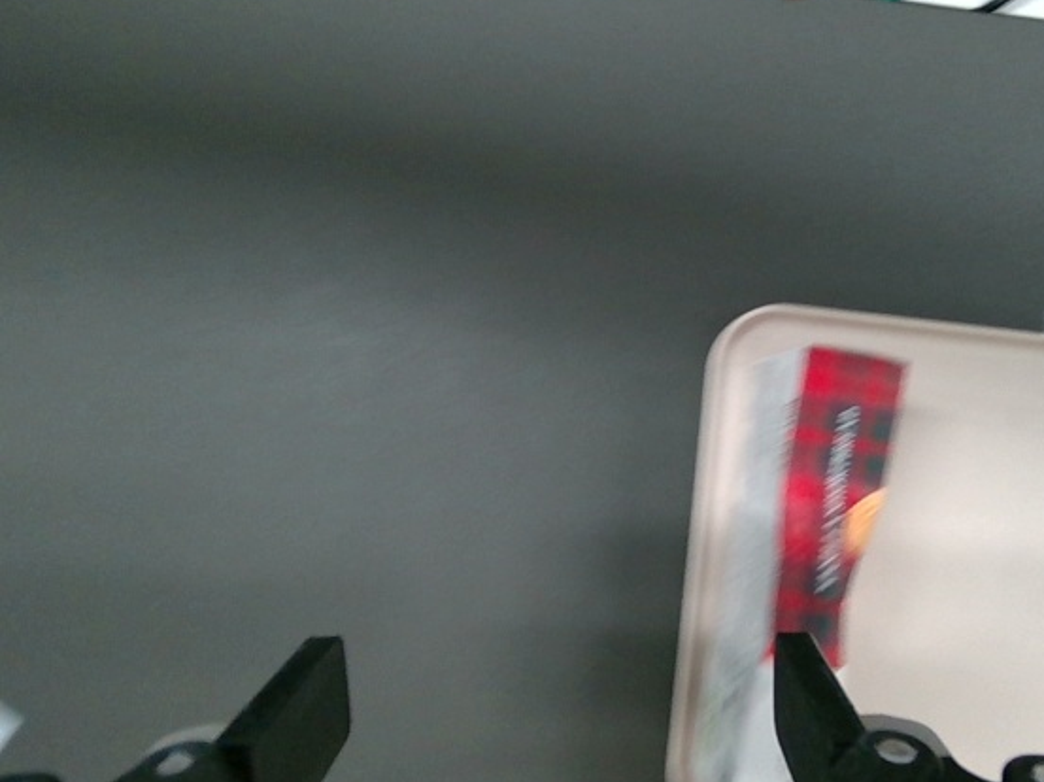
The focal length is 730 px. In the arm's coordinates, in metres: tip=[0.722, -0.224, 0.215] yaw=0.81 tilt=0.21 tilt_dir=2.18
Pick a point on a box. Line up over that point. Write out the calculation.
Box: at (839, 490)
Going straight down, the gripper lands at: (566, 526)
Offset right in the image ≈ 0.099 m
Offset up in the image ≈ 0.024 m
Image right, in the arm's axes = (cos(yaw), sin(yaw)) = (cos(0.81), sin(0.81)) = (0.689, 0.724)
Image up, in the arm's axes = (-sin(yaw), cos(yaw)) = (-0.724, 0.689)
Move = offset right × image right + offset up × image up = 0.099 × (0.689, 0.724) + 0.024 × (-0.724, 0.689) = (0.051, 0.088) m
Goal = tip + move = (0.722, -0.224) + (0.051, 0.088) = (0.773, -0.136) m
Length of the move = √(0.051² + 0.088²) = 0.102 m
Lined up before the move (within 0.02 m)? 0.102 ≥ 0.02, so no
